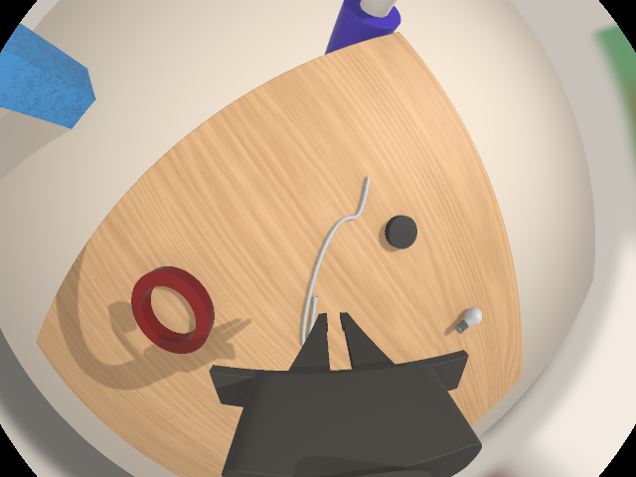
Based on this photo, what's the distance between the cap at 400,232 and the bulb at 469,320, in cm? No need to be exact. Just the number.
20

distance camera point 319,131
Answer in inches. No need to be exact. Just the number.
10

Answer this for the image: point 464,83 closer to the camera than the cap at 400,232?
no

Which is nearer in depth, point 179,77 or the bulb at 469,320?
bulb at 469,320

